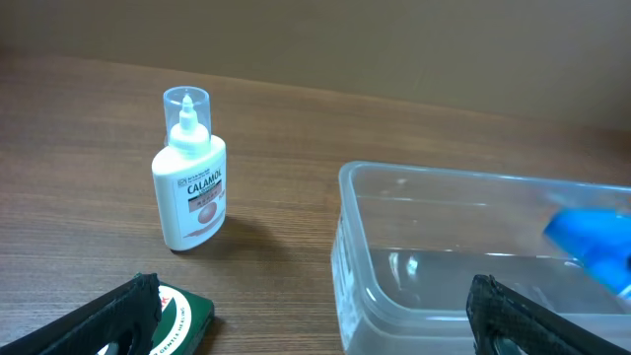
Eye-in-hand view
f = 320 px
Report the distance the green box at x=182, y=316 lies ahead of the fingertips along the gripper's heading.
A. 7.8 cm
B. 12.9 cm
A
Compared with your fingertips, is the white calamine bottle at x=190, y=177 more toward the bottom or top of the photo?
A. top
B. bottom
A
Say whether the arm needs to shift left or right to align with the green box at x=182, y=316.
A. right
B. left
B
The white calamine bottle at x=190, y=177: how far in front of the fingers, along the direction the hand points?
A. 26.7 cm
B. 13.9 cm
B
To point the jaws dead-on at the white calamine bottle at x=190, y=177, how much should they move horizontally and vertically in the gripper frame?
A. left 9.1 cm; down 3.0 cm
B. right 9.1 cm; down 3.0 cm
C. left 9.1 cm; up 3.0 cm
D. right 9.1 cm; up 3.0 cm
A
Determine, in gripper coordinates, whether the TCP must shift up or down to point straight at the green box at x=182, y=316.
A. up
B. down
B
